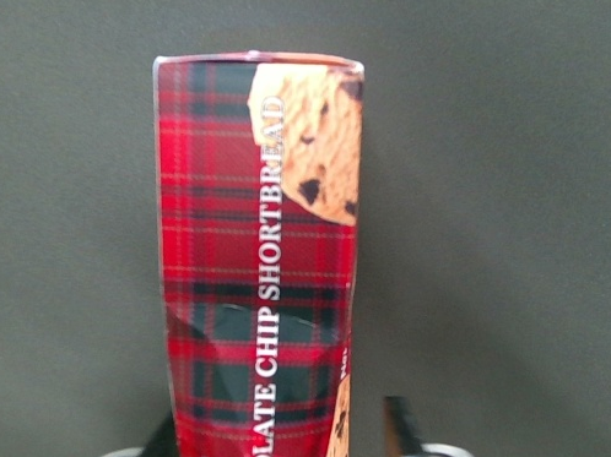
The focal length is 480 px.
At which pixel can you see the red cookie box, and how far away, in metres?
(259, 314), 0.097 metres

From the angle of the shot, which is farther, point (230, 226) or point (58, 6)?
point (58, 6)

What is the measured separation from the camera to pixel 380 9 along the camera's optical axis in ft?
0.566

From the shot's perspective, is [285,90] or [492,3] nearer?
[285,90]

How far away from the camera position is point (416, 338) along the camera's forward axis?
188mm

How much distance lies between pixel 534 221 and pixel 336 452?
0.118m

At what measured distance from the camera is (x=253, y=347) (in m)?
0.097

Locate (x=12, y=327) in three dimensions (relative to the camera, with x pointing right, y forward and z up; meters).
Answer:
(-0.114, 0.186, -0.039)

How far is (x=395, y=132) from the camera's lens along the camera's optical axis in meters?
0.178

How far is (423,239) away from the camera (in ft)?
0.599

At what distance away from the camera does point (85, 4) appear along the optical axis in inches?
6.78

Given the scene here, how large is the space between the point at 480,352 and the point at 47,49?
0.198m

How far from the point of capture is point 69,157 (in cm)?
17.8

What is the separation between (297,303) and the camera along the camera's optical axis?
0.098 meters

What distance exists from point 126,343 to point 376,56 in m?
0.144

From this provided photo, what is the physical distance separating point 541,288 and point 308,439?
12.8 centimetres

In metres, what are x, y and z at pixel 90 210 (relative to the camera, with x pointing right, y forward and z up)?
(-0.080, 0.181, 0.007)

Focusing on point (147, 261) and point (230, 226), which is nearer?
point (230, 226)
